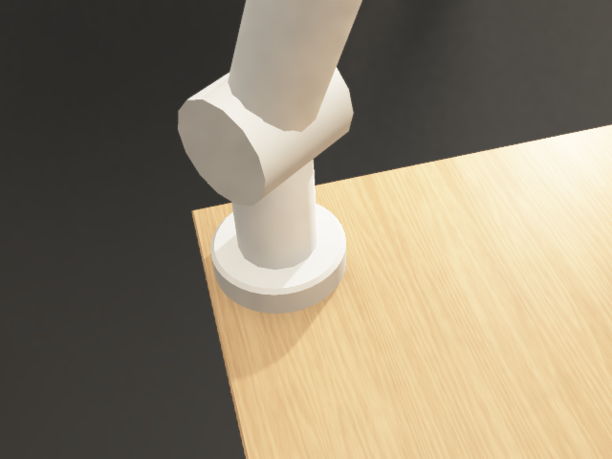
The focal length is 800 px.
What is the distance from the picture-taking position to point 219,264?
75.2 centimetres

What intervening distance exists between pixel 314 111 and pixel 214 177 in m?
0.11

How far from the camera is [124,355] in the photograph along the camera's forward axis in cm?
157.8

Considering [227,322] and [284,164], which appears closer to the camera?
[284,164]

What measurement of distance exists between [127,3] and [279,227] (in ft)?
6.82

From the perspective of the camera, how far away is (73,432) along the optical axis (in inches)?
57.43

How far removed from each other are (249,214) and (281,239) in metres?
0.04

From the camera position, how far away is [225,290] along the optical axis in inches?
29.90

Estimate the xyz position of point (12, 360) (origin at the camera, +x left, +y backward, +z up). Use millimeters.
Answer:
(586, -1581, -261)

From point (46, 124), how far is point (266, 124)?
5.482 feet

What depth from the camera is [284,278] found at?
2.412ft

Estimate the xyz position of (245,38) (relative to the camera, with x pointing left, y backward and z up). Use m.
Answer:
(0.043, -0.564, 0.135)

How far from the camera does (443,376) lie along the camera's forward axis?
0.69 meters

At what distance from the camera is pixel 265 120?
60.8cm

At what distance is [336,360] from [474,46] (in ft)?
5.81

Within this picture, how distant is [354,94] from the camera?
216.1cm

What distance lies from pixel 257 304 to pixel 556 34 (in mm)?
1865

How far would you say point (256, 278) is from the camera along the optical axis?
73.7cm

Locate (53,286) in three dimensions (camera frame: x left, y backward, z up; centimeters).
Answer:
(54.8, -171.6, -12.3)
